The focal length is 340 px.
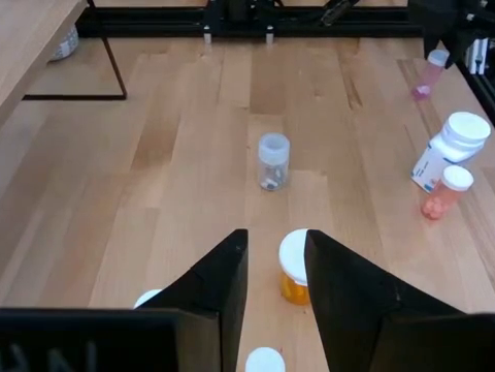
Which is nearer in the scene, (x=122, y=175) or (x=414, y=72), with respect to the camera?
(x=122, y=175)

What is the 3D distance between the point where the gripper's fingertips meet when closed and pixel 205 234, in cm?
25.2

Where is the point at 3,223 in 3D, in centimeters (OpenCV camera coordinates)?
(-26.8, 4.1, 36.3)

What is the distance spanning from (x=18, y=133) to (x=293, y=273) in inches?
16.69

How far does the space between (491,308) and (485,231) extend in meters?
0.086

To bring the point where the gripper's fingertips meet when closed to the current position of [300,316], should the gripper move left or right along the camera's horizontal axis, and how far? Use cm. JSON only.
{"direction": "right", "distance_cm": 3.8}

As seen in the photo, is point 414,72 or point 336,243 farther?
point 414,72

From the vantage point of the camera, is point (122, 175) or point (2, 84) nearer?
point (2, 84)

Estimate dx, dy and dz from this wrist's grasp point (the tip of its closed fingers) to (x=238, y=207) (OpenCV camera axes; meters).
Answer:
(-0.020, 0.004, 0.263)

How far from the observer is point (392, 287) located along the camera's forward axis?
6.7 centimetres

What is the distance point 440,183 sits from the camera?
0.329 m

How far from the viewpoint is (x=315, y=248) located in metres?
0.091

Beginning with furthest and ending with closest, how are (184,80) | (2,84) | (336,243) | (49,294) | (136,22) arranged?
(136,22) → (184,80) → (49,294) → (2,84) → (336,243)

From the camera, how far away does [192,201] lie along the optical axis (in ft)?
1.248

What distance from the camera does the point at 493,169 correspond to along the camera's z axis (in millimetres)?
401

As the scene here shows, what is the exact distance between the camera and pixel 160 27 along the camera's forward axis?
594 millimetres

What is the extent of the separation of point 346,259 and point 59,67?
0.616 metres

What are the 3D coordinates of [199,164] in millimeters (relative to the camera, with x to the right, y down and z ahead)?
(-59, -27, 415)

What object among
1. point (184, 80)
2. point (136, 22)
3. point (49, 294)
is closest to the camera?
point (49, 294)

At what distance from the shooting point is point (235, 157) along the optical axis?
0.420 meters

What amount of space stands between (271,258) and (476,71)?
1.479 ft

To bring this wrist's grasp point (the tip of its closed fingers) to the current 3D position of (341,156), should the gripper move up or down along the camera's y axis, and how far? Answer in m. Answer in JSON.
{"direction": "up", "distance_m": 0.057}

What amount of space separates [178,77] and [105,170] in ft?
0.668

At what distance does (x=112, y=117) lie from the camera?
47.0 centimetres

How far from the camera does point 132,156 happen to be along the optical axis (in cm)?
42.4

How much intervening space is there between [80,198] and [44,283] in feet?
0.332

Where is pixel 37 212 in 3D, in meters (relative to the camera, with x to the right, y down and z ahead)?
(-0.236, 0.030, 0.373)
